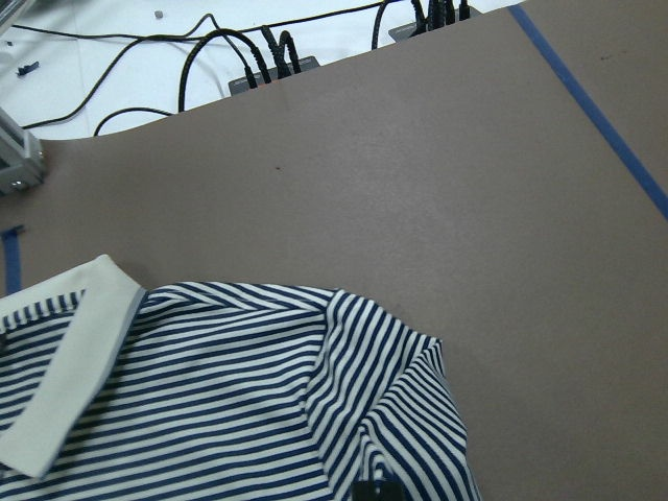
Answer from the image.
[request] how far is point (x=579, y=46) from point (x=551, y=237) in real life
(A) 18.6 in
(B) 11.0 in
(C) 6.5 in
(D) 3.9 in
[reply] C
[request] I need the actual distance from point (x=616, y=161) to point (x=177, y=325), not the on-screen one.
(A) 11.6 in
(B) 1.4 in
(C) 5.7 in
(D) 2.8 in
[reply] A
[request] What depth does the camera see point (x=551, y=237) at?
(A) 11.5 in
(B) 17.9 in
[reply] A
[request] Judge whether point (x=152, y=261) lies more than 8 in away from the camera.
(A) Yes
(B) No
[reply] A
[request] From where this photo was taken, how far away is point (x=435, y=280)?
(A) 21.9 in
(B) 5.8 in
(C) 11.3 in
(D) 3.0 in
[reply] C
